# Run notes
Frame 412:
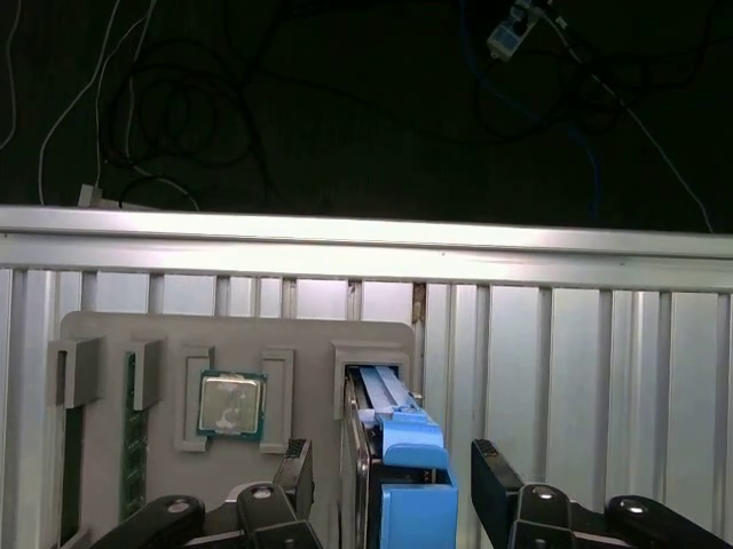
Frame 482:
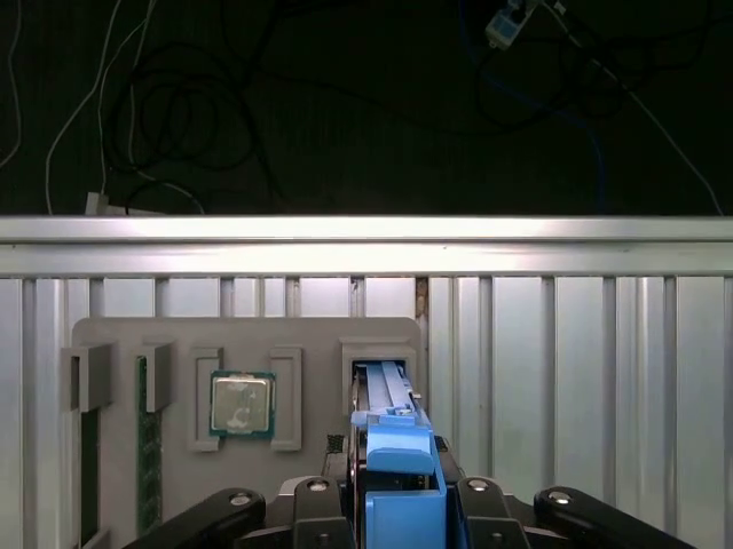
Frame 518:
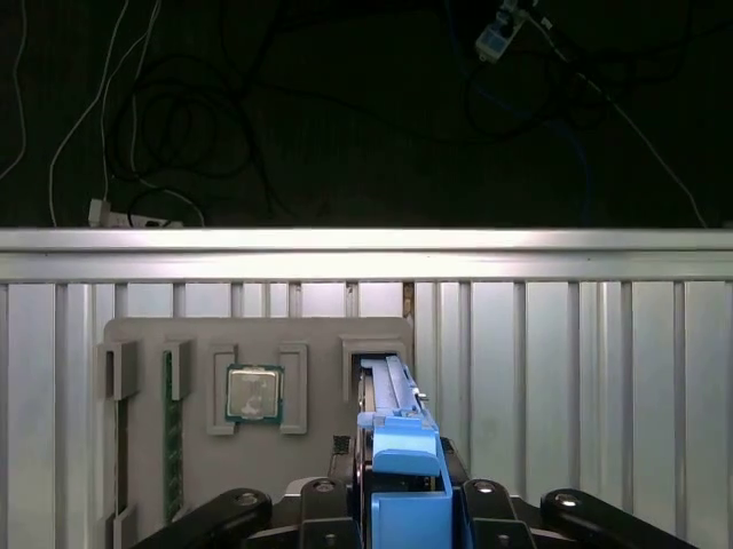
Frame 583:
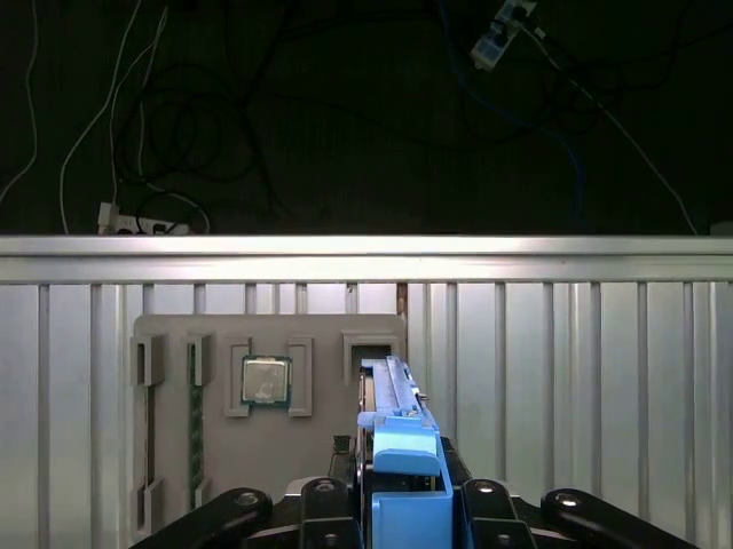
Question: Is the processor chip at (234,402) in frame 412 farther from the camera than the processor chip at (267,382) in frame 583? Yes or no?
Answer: No

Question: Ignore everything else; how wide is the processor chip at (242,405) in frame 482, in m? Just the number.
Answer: 0.036

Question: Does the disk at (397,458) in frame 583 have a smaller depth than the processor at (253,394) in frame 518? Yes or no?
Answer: Yes

